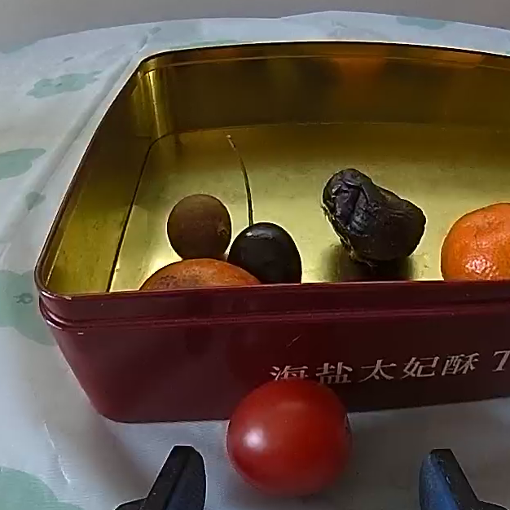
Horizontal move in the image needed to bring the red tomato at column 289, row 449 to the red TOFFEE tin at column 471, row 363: right.
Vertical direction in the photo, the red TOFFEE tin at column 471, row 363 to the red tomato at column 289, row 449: down.
